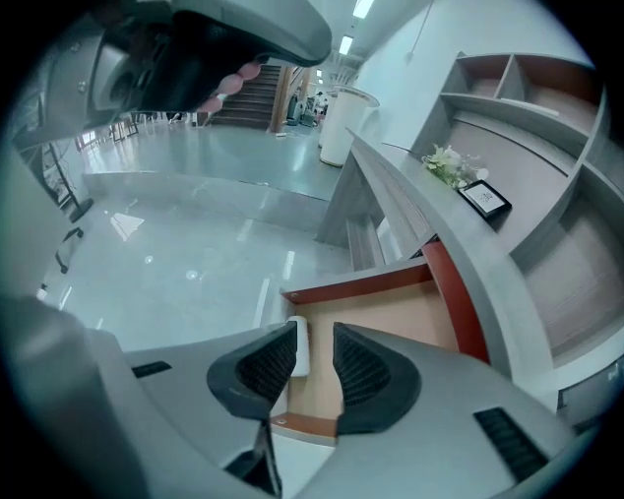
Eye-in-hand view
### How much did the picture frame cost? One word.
Unknown

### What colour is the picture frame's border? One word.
Black

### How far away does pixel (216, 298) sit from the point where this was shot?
approx. 64.3 centimetres

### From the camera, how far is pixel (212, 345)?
approx. 6.3 centimetres

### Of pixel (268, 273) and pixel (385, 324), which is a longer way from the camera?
pixel (268, 273)

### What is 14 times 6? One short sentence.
14 times 6 is 84.

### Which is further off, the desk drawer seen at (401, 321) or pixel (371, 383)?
the desk drawer seen at (401, 321)

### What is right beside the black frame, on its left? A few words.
White artificial-looking flowers

